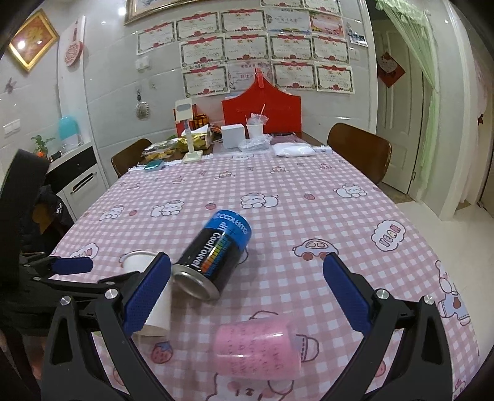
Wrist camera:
Prompt: After trading the spots of the white paper cup near (156,326) and the pink cup near (258,350), which way would the pink cup near (258,350) have moved in the picture, right or left?
Response: left

Prompt: From the viewpoint of someone looking back toward the camera, is the white paper cup near (156,326) left of the pink cup near (258,350)?
Response: no

Prompt: If the camera faces along -z, as in OpenGL, which would have the larger z coordinate, the blue can near (203,272) or the pink cup near (258,350)?
Response: the pink cup

Prompt: If detections are sorted by top-left-origin y in descending order, which comes first, the pink cup near (258,350) or the blue can near (203,272)?
Response: the pink cup

